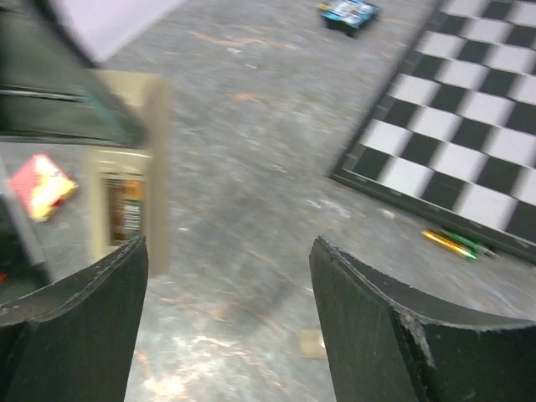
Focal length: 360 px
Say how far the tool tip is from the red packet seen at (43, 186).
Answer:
42.0 centimetres
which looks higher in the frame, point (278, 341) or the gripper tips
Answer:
the gripper tips
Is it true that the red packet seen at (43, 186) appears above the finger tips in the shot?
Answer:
yes
